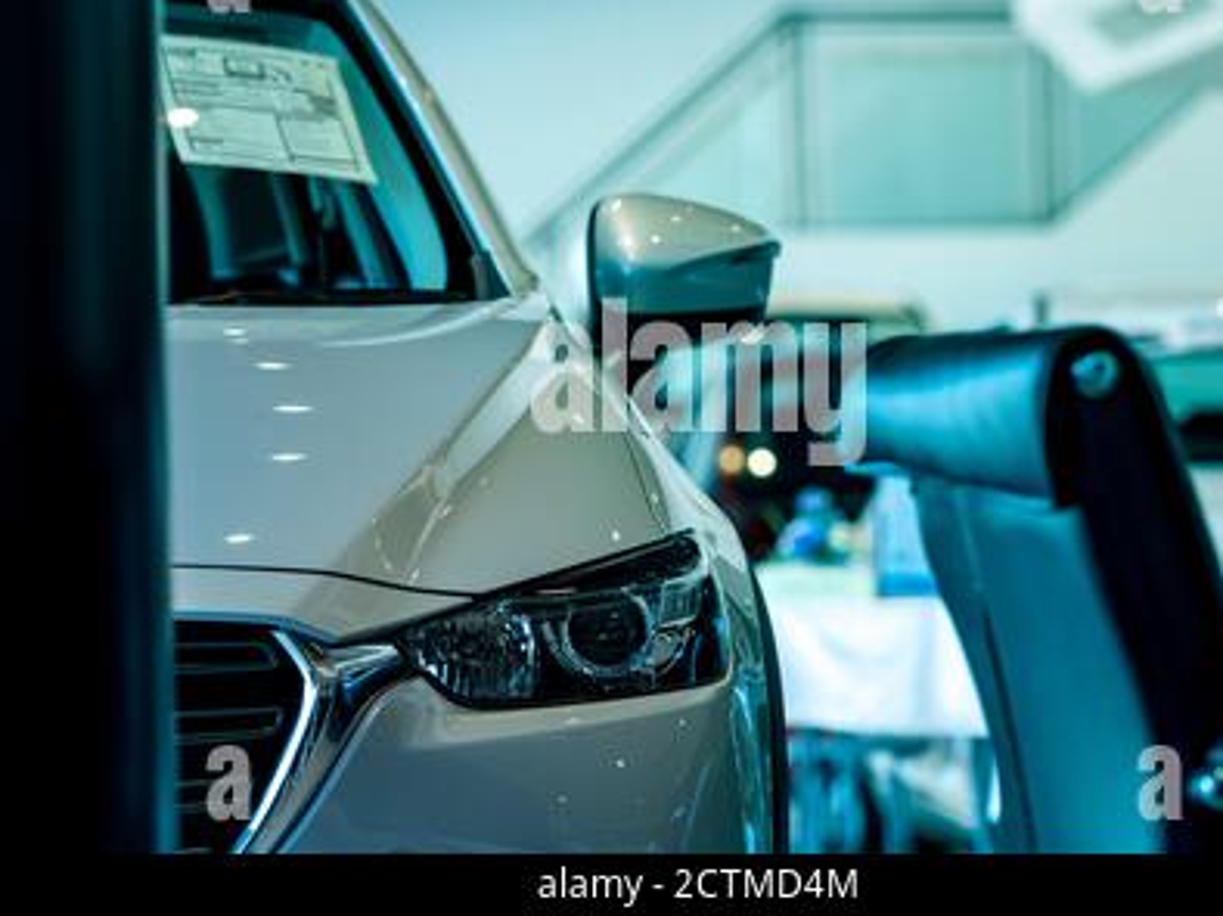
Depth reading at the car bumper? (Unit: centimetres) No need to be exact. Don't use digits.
Four hundred twenty-eight centimetres.
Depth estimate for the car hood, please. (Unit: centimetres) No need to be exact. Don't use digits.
Four hundred fifty-two centimetres.
